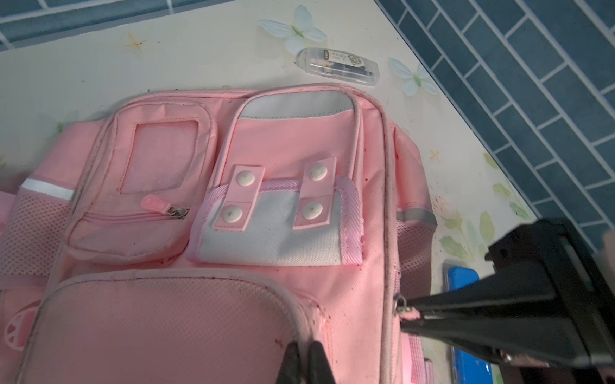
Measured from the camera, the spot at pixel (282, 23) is 44.8 centimeters away.
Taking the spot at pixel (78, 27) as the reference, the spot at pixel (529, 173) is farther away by 13.1 centimeters.
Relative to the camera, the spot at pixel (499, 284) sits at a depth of 13.2 centimeters.
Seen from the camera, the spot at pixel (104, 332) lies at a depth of 13.4 centimeters.
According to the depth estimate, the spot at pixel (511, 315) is 13.6 centimeters from the camera.
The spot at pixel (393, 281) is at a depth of 13.3 centimeters.
